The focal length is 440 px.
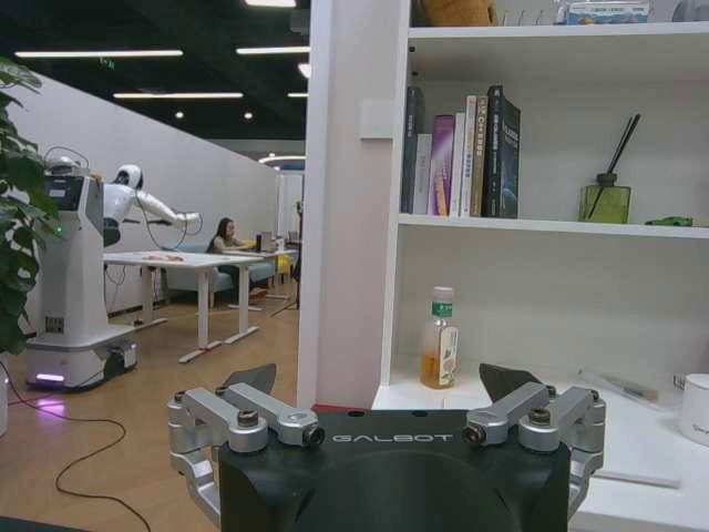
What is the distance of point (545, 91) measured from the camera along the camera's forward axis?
3.222 ft

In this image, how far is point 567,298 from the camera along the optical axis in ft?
3.36

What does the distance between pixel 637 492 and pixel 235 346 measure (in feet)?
11.49

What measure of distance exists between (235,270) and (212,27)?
3.67 metres

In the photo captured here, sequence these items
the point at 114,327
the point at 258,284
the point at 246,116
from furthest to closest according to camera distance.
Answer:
the point at 246,116
the point at 258,284
the point at 114,327

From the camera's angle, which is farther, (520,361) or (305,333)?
(305,333)

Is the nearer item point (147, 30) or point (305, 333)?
point (305, 333)

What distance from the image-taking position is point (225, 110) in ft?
23.19

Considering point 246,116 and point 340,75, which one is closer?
point 340,75

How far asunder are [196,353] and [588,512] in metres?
3.30

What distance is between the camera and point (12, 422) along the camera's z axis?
7.243 ft

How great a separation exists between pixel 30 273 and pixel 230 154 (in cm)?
524.2

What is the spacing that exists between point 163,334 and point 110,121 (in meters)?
2.27

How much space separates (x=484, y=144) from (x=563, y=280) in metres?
0.40

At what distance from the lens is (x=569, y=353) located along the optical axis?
3.394 ft

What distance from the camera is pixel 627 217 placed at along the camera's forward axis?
3.060ft

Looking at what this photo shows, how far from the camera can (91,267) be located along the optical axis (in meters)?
2.66

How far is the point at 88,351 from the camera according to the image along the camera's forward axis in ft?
8.61

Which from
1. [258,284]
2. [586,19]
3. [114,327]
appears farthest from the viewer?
[258,284]

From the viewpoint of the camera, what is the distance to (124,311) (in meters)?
4.68

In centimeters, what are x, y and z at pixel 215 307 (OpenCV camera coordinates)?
(-174.4, 43.9, 538.7)

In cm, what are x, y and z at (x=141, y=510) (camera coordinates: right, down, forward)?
(-79.0, 87.5, 158.6)

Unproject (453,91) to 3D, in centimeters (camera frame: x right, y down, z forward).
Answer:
(22.7, -42.3, 101.7)
